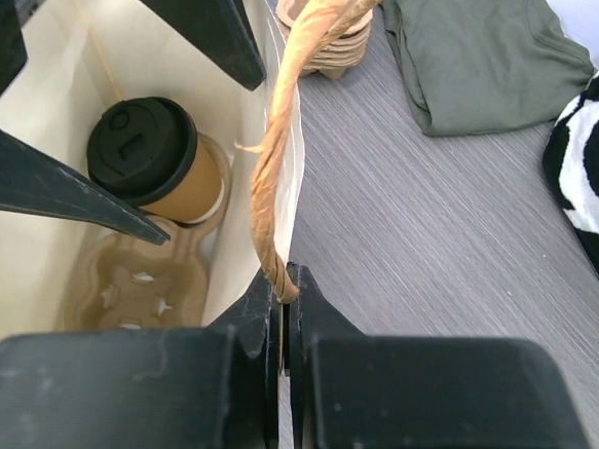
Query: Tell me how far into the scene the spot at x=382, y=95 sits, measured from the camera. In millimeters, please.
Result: Maybe 511mm.
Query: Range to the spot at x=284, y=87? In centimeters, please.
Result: I'd say 7.0cm.
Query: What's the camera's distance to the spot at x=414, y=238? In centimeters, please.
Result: The spot at x=414, y=238 sits about 43.9cm away.
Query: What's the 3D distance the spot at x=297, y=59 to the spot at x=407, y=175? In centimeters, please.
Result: roughly 41.9cm
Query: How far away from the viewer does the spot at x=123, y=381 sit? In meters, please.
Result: The spot at x=123, y=381 sits about 0.032m away.
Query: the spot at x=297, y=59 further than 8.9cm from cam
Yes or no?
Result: no
